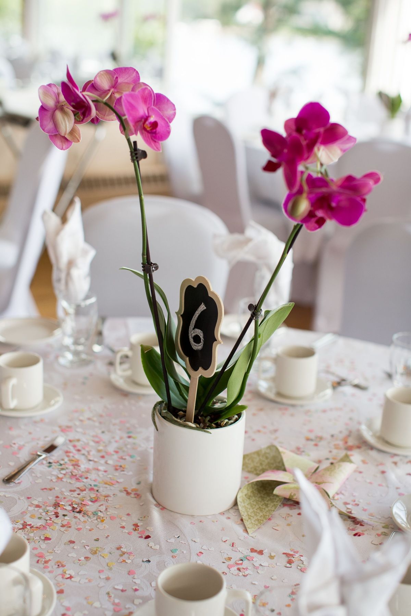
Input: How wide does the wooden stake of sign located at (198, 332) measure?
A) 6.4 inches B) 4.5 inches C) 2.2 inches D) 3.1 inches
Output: C
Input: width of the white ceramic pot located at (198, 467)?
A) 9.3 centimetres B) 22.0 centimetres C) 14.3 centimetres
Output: C
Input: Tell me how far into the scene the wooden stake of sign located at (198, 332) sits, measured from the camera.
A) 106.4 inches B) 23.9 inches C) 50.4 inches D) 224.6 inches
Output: C
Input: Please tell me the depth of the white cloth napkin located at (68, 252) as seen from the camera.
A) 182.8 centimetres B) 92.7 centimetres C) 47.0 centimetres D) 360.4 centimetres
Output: A
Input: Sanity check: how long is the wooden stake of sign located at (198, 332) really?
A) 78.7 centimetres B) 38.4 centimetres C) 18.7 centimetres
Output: C
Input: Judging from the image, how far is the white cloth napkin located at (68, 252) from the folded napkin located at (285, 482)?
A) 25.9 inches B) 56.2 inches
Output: A
